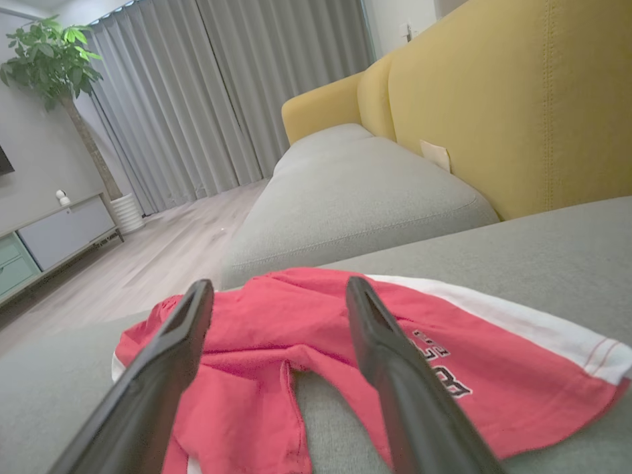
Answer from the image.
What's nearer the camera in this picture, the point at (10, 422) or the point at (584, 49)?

the point at (10, 422)

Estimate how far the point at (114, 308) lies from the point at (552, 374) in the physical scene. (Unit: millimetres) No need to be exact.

1755mm

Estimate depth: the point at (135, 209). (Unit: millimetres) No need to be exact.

3269mm

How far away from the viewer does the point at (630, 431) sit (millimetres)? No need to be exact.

169mm

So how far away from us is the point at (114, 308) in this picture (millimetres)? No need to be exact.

1505mm

